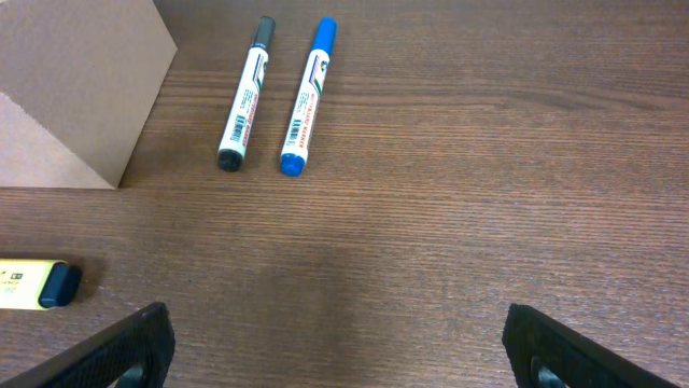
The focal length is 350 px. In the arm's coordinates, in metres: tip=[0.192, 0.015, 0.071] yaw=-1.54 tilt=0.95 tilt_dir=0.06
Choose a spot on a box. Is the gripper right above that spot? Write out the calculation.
Box: pixel (87, 49)
Spot straight below the gripper: (349, 351)
Gap right in the image ~ -0.142 m
Gap up in the image ~ 0.146 m
Image right, in the arm's axes = (cos(yaw), sin(yaw)) = (cos(-1.54), sin(-1.54)) = (0.031, -1.000)
Image up, in the arm's axes = (-sin(yaw), cos(yaw)) = (1.000, 0.031)
Move = gap right * image right + gap up * image up = -0.142 * (0.031, -1.000) + 0.146 * (1.000, 0.031) = (0.142, 0.147) m
Goal = tip + move = (0.192, 0.015) + (0.142, 0.147) = (0.334, 0.162) m
Distance to move = sqrt(0.142**2 + 0.147**2) = 0.204 m
Lined up (within 0.02 m)? 0.204 >= 0.02, so no
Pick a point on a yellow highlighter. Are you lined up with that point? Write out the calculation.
Yellow highlighter: pixel (39, 281)
Spot straight below the gripper: (349, 351)
Gap right in the image ~ -0.159 m
Gap up in the image ~ 0.031 m
Image right, in the arm's axes = (cos(yaw), sin(yaw)) = (cos(-1.54), sin(-1.54)) = (0.031, -1.000)
Image up, in the arm's axes = (-sin(yaw), cos(yaw)) = (1.000, 0.031)
Move = gap right * image right + gap up * image up = -0.159 * (0.031, -1.000) + 0.031 * (1.000, 0.031) = (0.026, 0.160) m
Goal = tip + move = (0.192, 0.015) + (0.026, 0.160) = (0.218, 0.175) m
Distance to move = sqrt(0.026**2 + 0.160**2) = 0.162 m
Lined up (within 0.02 m)? 0.162 >= 0.02, so no
